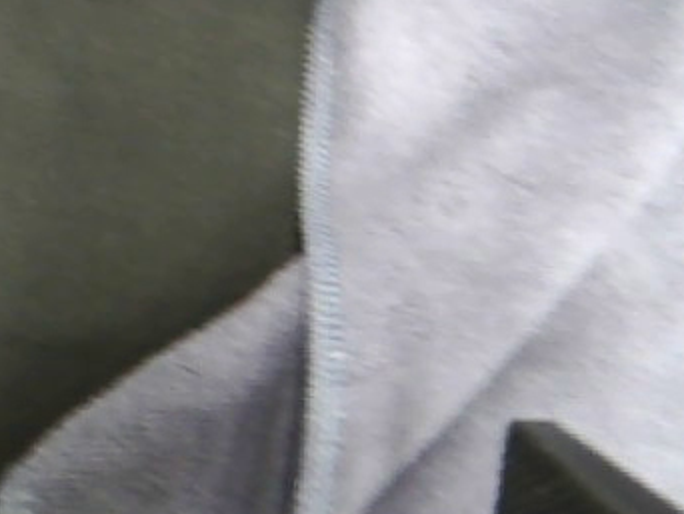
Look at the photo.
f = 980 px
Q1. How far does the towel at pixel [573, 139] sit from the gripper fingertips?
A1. Roughly 12 centimetres.

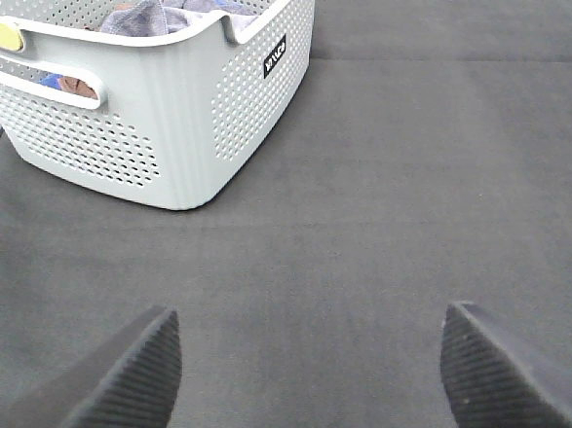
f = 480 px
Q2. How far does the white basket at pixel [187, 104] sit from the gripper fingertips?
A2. Roughly 31 centimetres.

